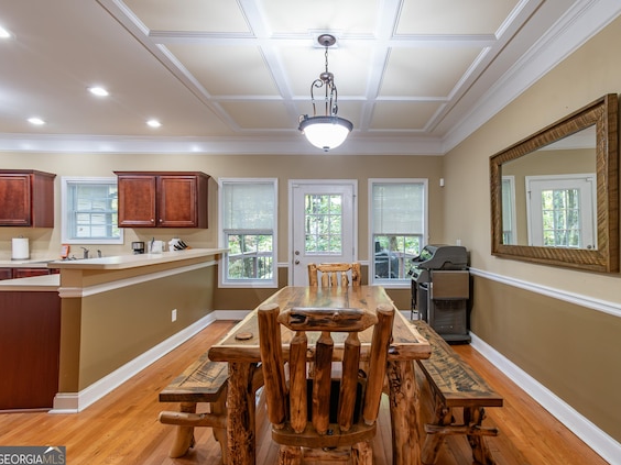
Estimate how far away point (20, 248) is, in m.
4.414
